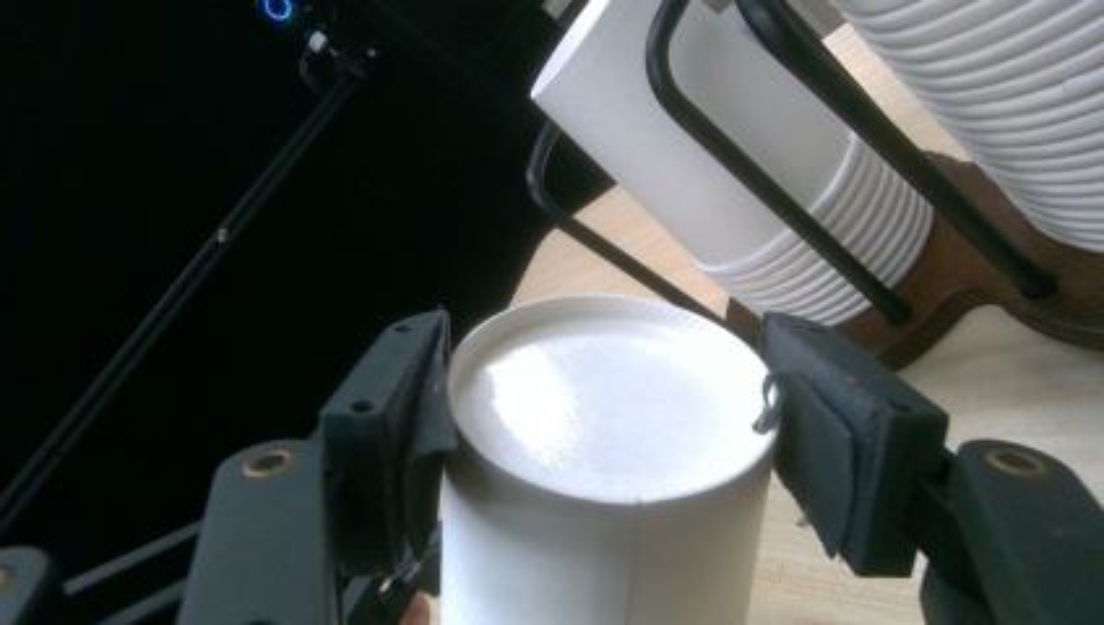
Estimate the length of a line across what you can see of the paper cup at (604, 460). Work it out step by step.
True size ≈ 4.5 cm
Opposite edges: (451, 460), (769, 460)
Apparent size = 769 - 451 = 318 px
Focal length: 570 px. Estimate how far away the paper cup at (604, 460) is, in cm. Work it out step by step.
Depth = focal length × true size / apparent size = 570 × 4.5 / 318 = 8.1 cm
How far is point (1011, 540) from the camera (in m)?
0.053
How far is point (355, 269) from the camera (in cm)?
127.5
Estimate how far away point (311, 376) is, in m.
1.195
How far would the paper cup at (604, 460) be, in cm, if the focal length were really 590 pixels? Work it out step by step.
Depth = focal length × true size / apparent size = 590 × 4.5 / 318 = 8.3 cm
